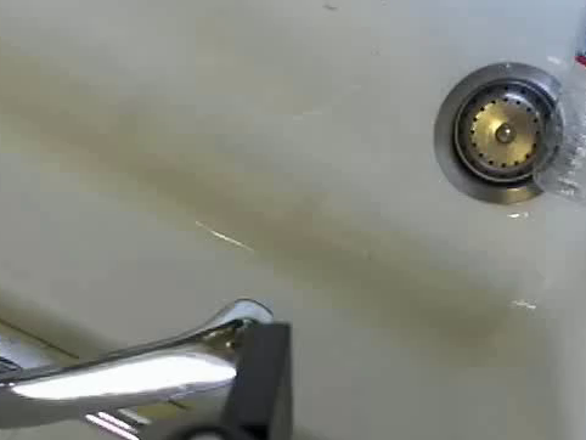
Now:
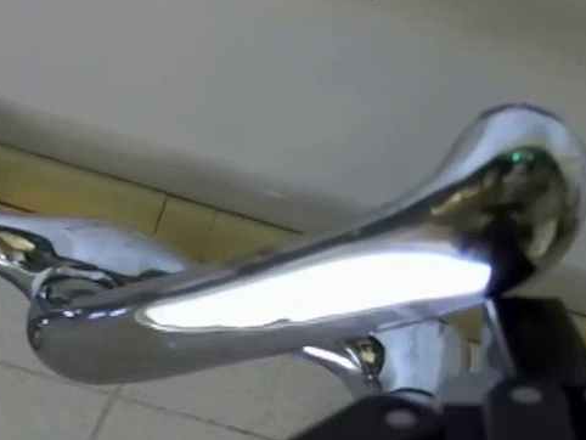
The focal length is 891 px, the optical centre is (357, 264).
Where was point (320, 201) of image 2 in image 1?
hidden
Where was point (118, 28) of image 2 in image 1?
[37, 225]
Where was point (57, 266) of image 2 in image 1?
out of view
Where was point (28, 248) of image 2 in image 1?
out of view
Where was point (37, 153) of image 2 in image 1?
out of view
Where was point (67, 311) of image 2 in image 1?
out of view
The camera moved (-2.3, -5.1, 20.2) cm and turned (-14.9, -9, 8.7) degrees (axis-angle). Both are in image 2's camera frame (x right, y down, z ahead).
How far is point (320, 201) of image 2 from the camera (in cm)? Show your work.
In image 1: hidden, so can't triangulate
Estimated depth ≈ 43.9 cm
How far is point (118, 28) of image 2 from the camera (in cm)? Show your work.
In image 1: (37, 225)
Lens distortion: small
Corrected for the turn = (37, 225) rotated by (14.9, 9, -8.7) degrees = (159, 32)
Disparity in x = 159 - 118 = 41 px
Pixels from centre = 159 - 357 = -198 px
Depth = (focal length × move right - pixels from centre × move ahead) / disparity = (891 × (-2.3) - (-198) × 20.2) / 41 = (-2049.3 - (-3999.6)) / 41 = 1950.3 / 41 = 47.6 cm
